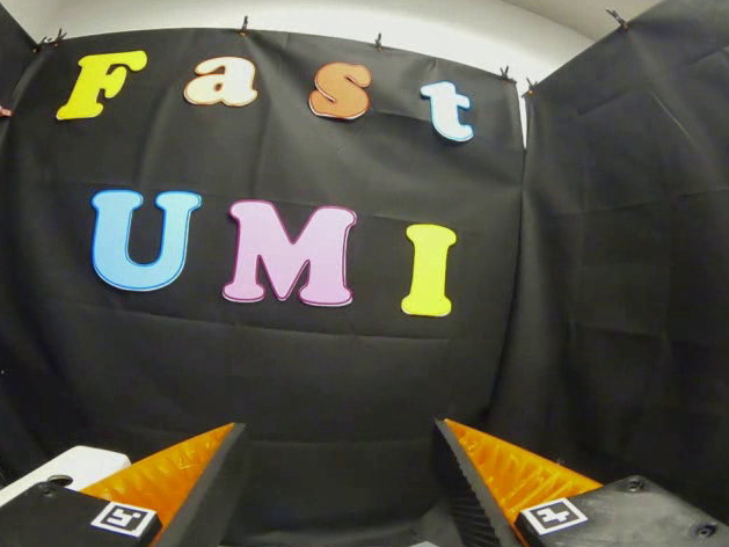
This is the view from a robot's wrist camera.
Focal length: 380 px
Compute the depth difference, the black cloth wall near x=336, y=372 minus the white tank near x=64, y=465.
A) 10.8 inches
B) 23.2 inches
Answer: B)
Which has the lower depth value, the spot at pixel x=582, y=35 or the spot at pixel x=55, y=168?
A) the spot at pixel x=55, y=168
B) the spot at pixel x=582, y=35
Answer: A)
Is the spot at pixel x=239, y=243 more in the foreground than the spot at pixel x=487, y=26?
A) No
B) Yes
Answer: B)
Please report the distance between the lens and the spot at pixel x=74, y=190.
A) 33.9 inches
B) 57.1 inches
C) 20.2 inches
D) 96.1 inches
Answer: A)
